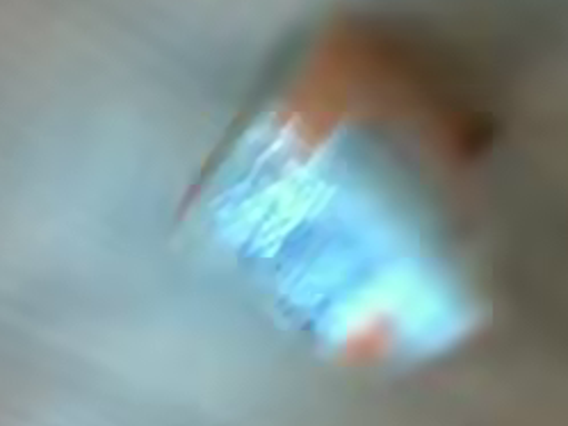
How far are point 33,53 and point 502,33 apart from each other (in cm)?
11.6

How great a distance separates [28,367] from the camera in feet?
0.776

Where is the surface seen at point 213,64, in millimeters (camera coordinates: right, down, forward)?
(-17, -36, 184)

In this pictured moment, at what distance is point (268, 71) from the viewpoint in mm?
182

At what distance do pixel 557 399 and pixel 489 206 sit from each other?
0.205 ft

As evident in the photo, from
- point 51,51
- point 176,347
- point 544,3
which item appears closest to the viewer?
point 544,3

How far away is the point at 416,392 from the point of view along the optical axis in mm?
210

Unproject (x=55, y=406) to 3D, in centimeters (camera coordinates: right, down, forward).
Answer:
(-7.2, 6.2, 24.1)

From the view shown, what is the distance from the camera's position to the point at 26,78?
0.196 meters

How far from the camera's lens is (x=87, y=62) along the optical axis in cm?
19.1

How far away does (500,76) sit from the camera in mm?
170

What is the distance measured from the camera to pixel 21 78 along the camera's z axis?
0.644 ft

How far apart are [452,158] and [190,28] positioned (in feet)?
0.230

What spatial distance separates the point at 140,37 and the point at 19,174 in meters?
0.054

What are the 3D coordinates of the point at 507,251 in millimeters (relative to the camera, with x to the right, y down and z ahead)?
(58, 10, 187)

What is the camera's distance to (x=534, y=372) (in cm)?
19.9

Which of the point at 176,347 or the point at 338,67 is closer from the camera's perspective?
the point at 338,67

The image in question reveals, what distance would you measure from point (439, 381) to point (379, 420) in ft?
0.075

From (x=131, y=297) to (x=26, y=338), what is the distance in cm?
4.0

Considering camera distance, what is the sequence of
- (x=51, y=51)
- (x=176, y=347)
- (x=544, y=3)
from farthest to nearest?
(x=176, y=347) → (x=51, y=51) → (x=544, y=3)

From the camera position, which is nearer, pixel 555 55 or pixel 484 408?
pixel 555 55

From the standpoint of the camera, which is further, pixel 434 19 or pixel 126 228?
pixel 126 228

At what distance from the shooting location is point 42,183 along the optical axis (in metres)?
0.208
